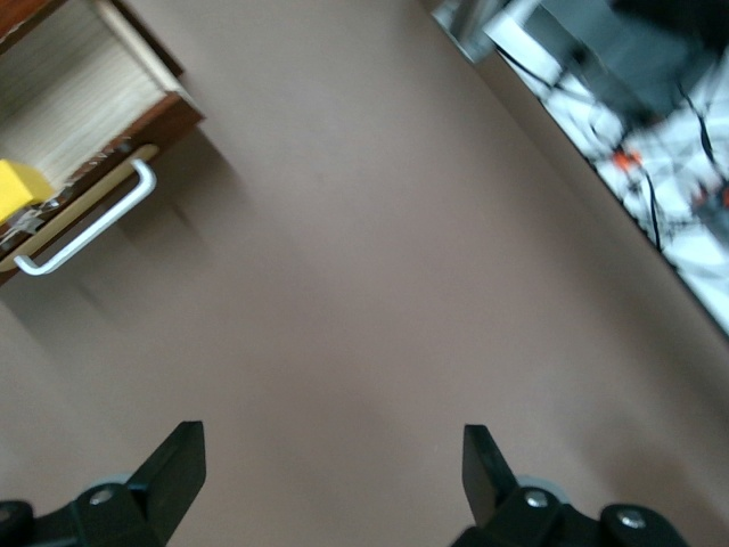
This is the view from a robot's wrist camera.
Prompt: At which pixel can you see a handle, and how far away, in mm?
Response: [95, 233], 451 mm

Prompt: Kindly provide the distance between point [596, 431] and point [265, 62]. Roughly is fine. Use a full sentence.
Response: The direct distance between point [596, 431] and point [265, 62] works out to 690 mm.

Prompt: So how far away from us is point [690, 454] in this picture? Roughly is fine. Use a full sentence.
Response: The camera is separated from point [690, 454] by 620 mm.

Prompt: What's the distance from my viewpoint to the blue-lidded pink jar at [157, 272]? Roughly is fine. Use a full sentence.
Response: This image doesn't seem to have a blue-lidded pink jar in it.

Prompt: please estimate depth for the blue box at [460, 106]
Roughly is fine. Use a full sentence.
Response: There isn't a blue box in this view.

